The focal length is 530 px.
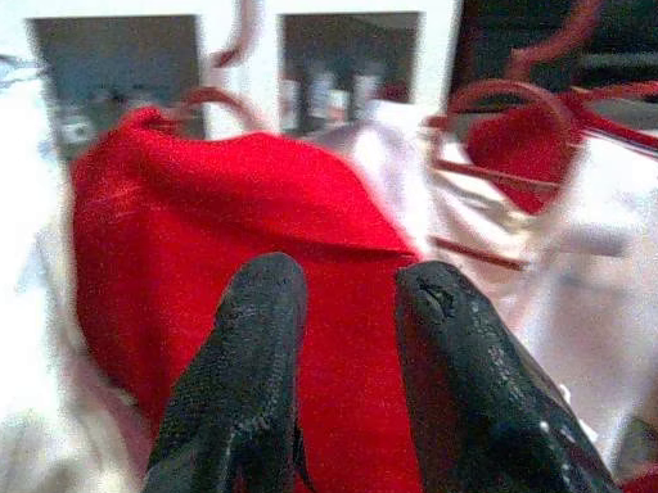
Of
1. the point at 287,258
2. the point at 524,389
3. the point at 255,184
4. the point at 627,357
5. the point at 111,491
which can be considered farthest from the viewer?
the point at 627,357

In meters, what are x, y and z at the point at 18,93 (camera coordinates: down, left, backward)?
(-0.064, 0.130, -0.212)

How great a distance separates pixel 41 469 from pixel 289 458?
0.546 ft

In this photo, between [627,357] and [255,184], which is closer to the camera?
[255,184]

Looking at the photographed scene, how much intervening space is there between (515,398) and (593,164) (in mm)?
288

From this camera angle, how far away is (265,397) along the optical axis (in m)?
0.062

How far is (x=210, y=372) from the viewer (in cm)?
6.6

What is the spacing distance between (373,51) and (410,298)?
96.8cm

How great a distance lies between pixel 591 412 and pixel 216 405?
0.382 metres

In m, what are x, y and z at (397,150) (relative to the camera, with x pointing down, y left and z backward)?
(-0.064, -0.046, -0.354)

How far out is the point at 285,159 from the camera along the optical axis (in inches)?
10.10

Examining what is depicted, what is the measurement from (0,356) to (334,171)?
0.159 metres

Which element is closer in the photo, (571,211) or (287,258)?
(287,258)

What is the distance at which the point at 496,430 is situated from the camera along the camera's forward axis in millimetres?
62

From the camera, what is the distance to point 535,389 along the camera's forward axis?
0.063 m

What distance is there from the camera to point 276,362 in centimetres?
6.7

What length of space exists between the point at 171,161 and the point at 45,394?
0.459ft

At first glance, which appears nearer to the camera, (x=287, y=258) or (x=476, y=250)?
(x=287, y=258)

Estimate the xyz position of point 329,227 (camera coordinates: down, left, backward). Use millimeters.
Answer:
(-9, 0, -250)

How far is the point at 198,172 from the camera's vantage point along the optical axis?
269mm

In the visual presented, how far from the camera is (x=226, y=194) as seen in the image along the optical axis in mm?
267

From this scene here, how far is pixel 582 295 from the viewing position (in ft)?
1.116

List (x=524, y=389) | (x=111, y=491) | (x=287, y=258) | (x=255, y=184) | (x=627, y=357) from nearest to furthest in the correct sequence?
(x=524, y=389) → (x=287, y=258) → (x=111, y=491) → (x=255, y=184) → (x=627, y=357)
